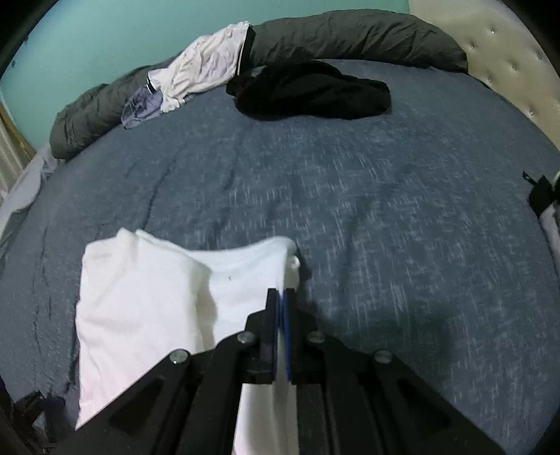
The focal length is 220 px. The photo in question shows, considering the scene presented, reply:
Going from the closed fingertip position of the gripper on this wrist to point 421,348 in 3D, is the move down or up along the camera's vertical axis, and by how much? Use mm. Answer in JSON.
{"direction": "down", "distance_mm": 35}

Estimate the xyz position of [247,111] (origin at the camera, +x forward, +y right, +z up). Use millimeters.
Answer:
(304, -47, 213)

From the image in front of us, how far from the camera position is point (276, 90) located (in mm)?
263

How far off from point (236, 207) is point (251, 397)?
0.16 meters

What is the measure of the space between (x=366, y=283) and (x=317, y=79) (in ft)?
0.99

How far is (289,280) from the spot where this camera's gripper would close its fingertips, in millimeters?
23

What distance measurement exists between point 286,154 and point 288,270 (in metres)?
0.15

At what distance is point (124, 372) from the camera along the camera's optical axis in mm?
135

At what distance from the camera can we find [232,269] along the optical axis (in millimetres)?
169

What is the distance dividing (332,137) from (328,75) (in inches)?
5.80

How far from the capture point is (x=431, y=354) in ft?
0.34

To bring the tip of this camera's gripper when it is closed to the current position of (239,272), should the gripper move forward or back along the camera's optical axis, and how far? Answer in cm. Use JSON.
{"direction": "forward", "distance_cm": 3.7}

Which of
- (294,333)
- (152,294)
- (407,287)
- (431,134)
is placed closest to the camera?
(294,333)

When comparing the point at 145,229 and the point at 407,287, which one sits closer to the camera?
the point at 407,287

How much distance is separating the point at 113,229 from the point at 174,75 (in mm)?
527

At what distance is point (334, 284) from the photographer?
0.15m

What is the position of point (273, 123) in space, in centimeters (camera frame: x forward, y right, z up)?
(28.9, -0.5, 17.6)

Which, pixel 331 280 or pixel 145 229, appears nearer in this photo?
pixel 331 280

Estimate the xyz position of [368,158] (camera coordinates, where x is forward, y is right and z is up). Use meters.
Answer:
(0.209, 0.100, 0.091)

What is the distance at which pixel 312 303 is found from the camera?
0.14 m

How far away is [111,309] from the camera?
0.16 meters

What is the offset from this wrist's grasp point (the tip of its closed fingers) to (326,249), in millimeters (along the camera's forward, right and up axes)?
(34, 37, 31)

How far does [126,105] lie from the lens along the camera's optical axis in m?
0.48

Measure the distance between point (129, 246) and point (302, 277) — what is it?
175 millimetres

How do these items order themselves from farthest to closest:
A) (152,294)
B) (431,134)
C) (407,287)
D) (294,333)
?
(431,134) → (152,294) → (407,287) → (294,333)

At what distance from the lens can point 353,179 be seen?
0.20 metres

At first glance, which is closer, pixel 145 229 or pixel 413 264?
pixel 413 264
